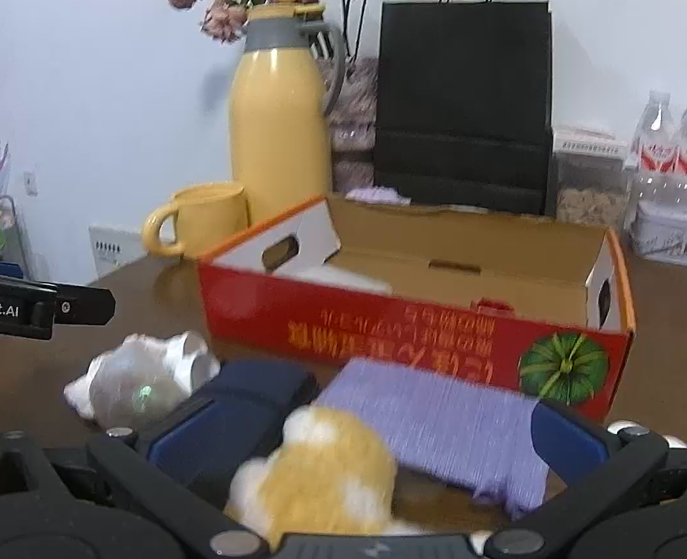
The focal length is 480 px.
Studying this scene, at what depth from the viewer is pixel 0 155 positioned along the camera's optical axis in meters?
1.497

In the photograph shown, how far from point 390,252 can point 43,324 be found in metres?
0.422

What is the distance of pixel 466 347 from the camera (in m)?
0.304

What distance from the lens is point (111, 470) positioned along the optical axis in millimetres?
72

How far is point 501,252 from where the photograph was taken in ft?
1.632

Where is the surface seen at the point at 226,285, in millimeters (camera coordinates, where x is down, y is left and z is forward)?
(5, 93, 376)

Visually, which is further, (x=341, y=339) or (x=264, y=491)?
(x=341, y=339)

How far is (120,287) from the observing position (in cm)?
52.3

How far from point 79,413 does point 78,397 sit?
1.2 centimetres

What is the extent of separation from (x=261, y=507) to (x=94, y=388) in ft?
0.552

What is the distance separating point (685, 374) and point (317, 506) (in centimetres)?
33.6

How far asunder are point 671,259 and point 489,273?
0.278 meters

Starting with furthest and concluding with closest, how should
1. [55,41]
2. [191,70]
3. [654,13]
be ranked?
1. [55,41]
2. [191,70]
3. [654,13]

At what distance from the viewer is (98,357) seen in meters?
0.368

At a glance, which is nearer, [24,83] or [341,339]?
[341,339]

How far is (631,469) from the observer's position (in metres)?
0.069

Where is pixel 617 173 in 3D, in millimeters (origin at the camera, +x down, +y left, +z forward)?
(-140, -354, 545)

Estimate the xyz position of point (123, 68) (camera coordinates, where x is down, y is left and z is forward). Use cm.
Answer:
(-52.7, 56.4, 104.7)

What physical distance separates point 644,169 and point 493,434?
53.2 cm

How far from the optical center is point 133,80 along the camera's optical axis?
104.3 cm

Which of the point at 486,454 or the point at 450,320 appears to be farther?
the point at 450,320

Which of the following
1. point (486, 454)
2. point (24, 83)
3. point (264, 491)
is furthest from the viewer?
point (24, 83)

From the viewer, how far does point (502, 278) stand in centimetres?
49.9
